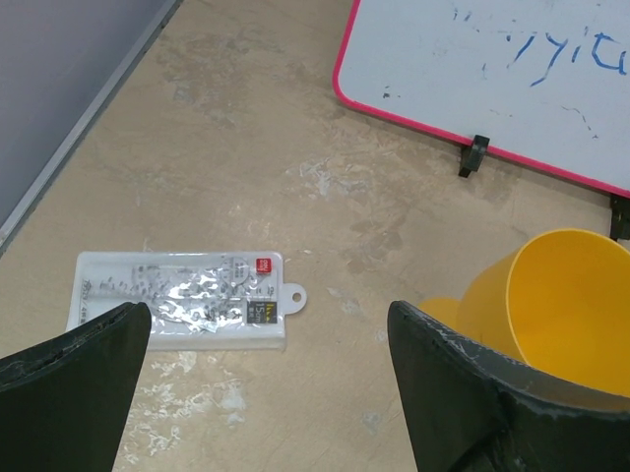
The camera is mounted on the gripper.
Query: Does a move to the right take the gripper away from the yellow cup seen at [562, 307]? Reply YES or NO.
Result: NO
Query: right or left: where does the yellow cup seen at [562, 307] have to go to get to the plastic package seen at [217, 295]?
Result: left
